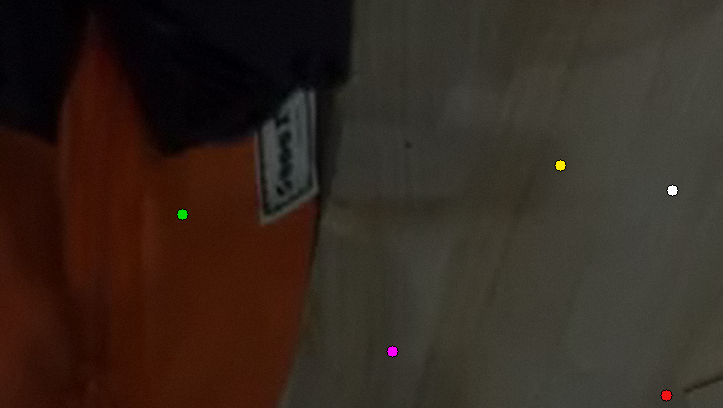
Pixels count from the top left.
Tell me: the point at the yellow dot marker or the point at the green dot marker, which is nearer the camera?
The point at the green dot marker

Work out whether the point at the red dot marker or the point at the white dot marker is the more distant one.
The point at the red dot marker

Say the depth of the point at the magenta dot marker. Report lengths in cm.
34.3 centimetres

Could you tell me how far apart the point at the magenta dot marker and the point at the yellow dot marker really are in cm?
9.1 centimetres

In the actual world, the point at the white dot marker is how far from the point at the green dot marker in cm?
16.8 centimetres

